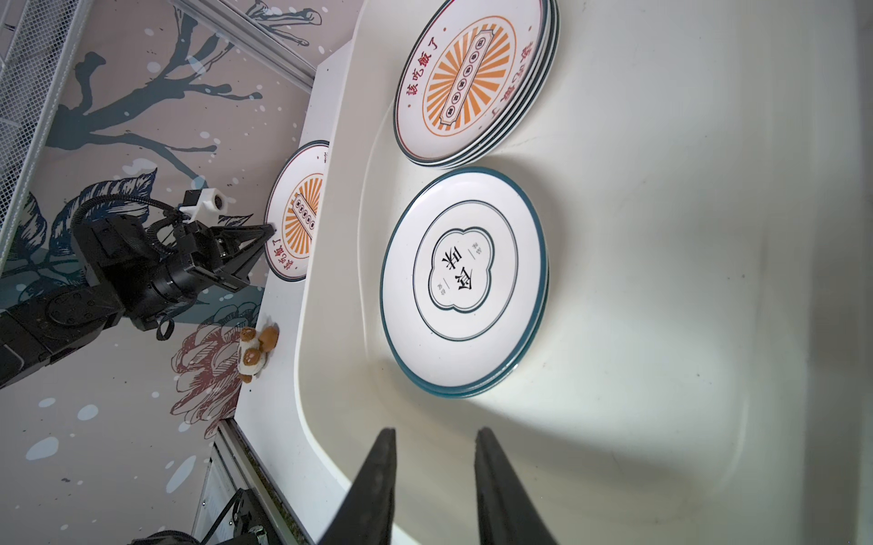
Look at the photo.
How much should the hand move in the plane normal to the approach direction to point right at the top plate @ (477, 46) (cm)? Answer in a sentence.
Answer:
You point straight at the top plate @ (477, 46) after moving 4.6cm right and 13.3cm up.
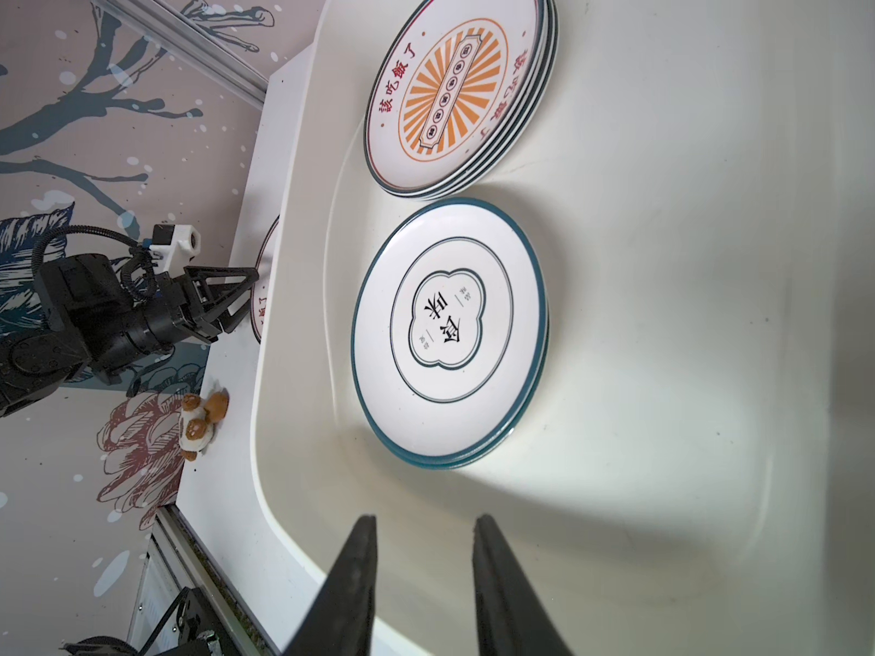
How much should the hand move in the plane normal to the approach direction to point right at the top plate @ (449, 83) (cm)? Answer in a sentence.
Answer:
You point straight at the top plate @ (449, 83) after moving 2.6cm right and 11.6cm up.
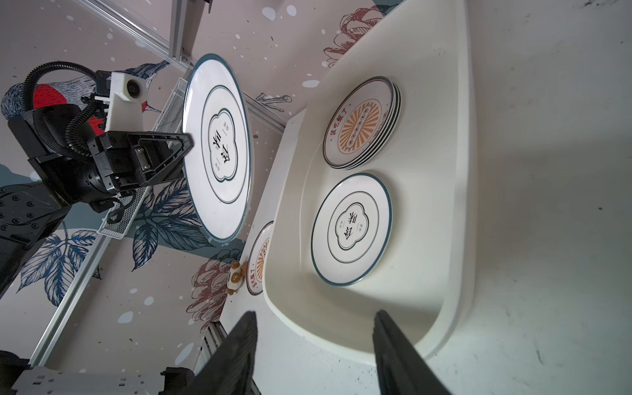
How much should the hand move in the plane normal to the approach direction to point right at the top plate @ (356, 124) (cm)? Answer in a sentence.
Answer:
You point straight at the top plate @ (356, 124) after moving 8.9cm right and 0.4cm up.
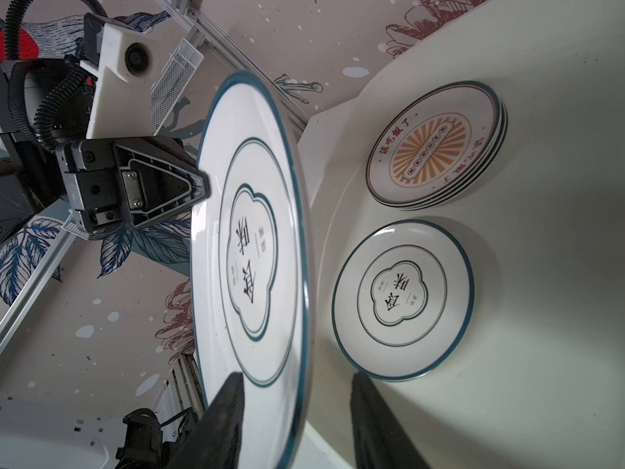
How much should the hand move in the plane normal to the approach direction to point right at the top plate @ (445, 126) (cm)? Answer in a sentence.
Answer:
You point straight at the top plate @ (445, 126) after moving 20.4cm right and 3.6cm up.
